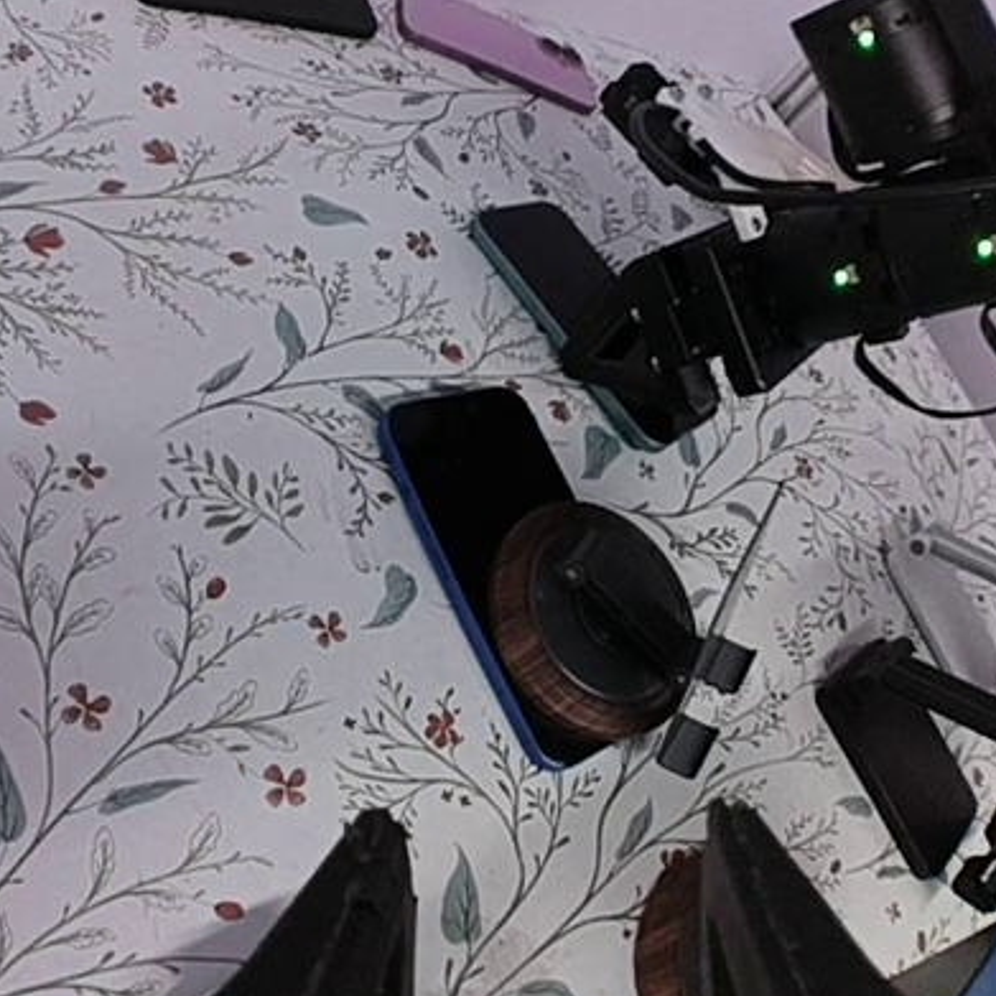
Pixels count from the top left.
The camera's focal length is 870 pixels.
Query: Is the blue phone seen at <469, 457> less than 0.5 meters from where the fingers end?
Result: Yes.
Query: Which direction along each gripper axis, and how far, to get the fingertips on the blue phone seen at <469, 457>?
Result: Left 0.034 meters, then down 0.071 meters, then forward 0.225 meters.
